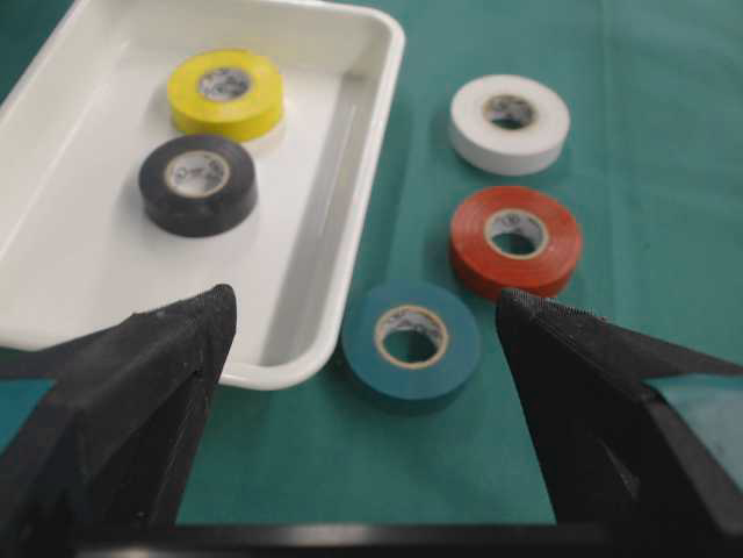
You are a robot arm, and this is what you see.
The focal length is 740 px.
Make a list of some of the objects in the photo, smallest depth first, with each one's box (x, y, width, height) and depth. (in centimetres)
- blue tape roll: [341, 282, 140, 119], 37.9 cm
- white plastic tray: [0, 0, 404, 389], 41.4 cm
- red tape roll: [450, 186, 133, 114], 43.2 cm
- black tape roll: [139, 135, 118, 102], 43.8 cm
- yellow tape roll: [167, 50, 116, 92], 47.2 cm
- white tape roll: [450, 74, 120, 102], 48.8 cm

